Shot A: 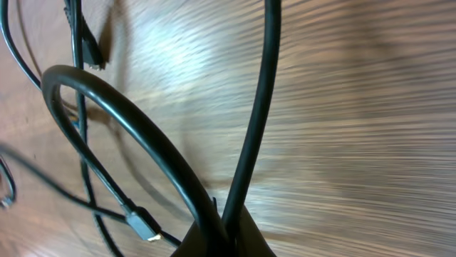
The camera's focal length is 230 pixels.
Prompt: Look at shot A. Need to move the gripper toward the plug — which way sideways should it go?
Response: left

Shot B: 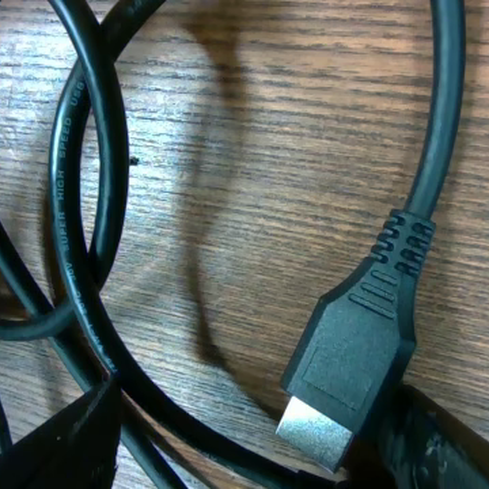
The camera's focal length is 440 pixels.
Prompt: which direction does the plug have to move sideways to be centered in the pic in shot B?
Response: left

